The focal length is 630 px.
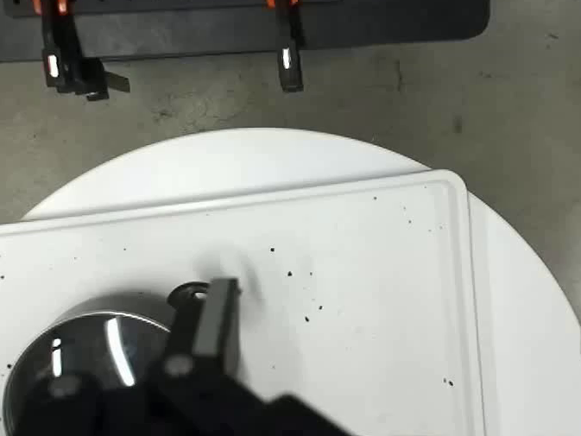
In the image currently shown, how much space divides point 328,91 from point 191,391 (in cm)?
147.0

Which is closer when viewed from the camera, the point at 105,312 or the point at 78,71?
the point at 78,71

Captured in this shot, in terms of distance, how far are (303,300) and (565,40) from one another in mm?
1073

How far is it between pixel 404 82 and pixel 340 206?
0.826 meters

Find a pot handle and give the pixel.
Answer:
(182,292)

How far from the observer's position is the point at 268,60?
152.6 cm

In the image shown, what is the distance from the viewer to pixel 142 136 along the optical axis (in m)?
1.565

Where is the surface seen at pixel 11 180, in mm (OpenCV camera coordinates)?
(-698, -95, 1589)

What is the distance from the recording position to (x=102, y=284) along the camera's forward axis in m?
0.813

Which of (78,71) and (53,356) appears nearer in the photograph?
(78,71)

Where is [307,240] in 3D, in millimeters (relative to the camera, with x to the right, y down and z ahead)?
(22, 29, 799)

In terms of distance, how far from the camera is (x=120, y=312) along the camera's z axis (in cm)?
71.7

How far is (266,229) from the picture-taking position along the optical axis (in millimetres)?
797

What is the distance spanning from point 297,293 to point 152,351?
7.66 inches

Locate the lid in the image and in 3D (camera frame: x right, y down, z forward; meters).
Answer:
(91, 355), at (-0.236, 0.162, 0.745)

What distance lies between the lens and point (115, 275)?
0.811 meters

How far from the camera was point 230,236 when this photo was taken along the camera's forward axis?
80.0 cm

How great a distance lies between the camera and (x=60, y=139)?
1.570m

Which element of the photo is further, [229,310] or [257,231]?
[257,231]
